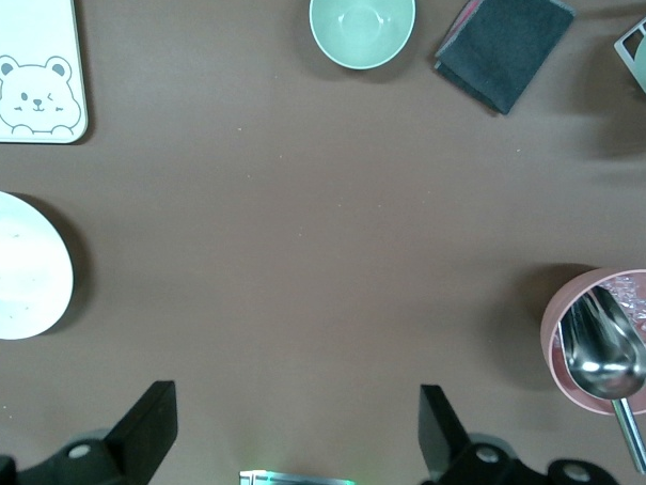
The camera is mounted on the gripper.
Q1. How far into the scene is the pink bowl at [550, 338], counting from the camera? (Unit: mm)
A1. 518 mm

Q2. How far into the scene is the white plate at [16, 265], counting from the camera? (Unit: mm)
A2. 616 mm

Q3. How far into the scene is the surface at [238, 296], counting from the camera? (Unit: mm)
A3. 613 mm

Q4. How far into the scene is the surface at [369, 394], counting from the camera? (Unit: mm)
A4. 640 mm

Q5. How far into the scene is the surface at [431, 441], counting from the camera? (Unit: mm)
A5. 128 mm

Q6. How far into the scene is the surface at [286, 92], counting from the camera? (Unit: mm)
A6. 542 mm

